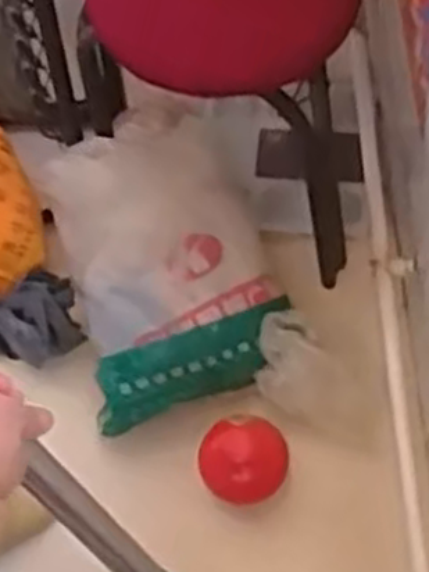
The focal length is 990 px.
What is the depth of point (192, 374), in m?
1.211
